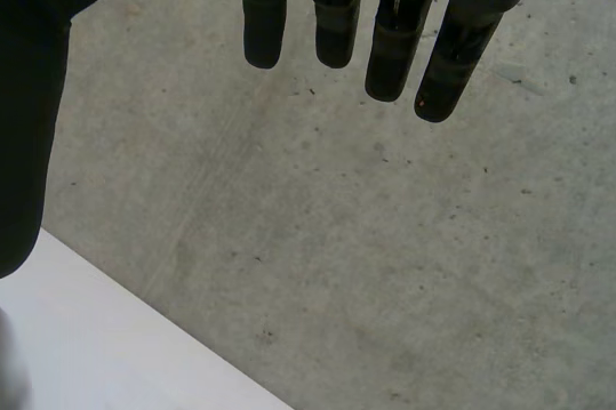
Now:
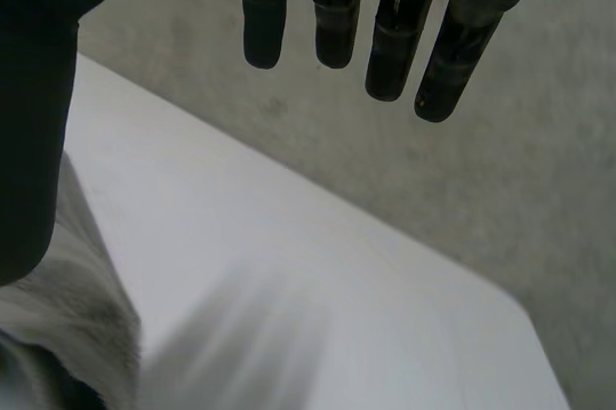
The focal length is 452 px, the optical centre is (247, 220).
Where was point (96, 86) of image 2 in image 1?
[99, 305]
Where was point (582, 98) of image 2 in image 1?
[545, 368]
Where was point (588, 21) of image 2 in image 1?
[543, 303]
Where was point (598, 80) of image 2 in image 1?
[557, 354]
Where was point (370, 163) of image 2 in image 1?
[355, 401]
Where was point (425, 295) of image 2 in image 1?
out of view
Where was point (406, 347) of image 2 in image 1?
out of view
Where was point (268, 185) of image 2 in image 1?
out of view
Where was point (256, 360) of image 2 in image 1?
out of view
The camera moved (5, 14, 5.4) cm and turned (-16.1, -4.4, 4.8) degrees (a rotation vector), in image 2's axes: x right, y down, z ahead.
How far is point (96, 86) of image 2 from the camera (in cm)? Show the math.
In image 1: (99, 305)
Lens distortion: small
Corrected for the turn = (99, 305) rotated by (16.1, 4.4, -4.8) degrees = (141, 187)
Parallax in y = 187 − 86 = 101 px
Pixels from centre = 187 − 220 = -33 px
Depth = (focal length × move down − pixels from centre × move ahead) ÷ parallax = (452 × 14 − (-33) × 5.4) ÷ 101 = (6328 − (-178.2)) ÷ 101 = 6506.2 ÷ 101 = 64.4 cm
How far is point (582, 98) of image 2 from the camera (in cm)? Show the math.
In image 1: (545, 368)
Lens distortion: small
Corrected for the turn = (545, 368) rotated by (16.1, 4.4, -4.8) degrees = (589, 214)
Parallax in y = 214 − 98 = 116 px
Pixels from centre = 214 − 220 = -6 px
Depth = (focal length × move down − pixels from centre × move ahead) ÷ parallax = (452 × 14 − (-6) × 5.4) ÷ 116 = (6328 − (-32.4)) ÷ 116 = 6360.4 ÷ 116 = 54.8 cm
